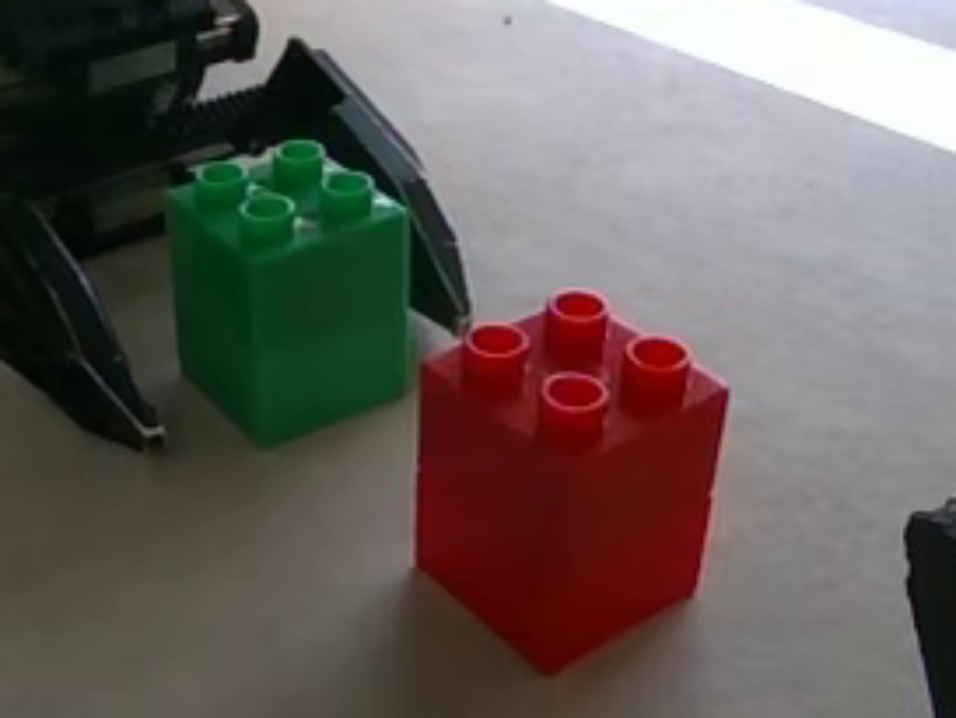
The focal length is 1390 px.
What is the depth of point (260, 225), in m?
0.23
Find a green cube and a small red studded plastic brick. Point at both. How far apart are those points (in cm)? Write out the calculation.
Green cube: at (285, 239), depth ~ 23.2 cm
Small red studded plastic brick: at (572, 432), depth ~ 18.1 cm
Gap in the image plane ~ 4.9 cm
Depth gap = 23.2 - 18.1 = 5.1 cm
Straight-line distance = sqrt(gap in the image plane**2 + depth gap**2) = sqrt(4.9**2 + 5.1**2) = 7.1 cm
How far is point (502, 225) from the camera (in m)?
0.31
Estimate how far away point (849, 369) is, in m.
0.26
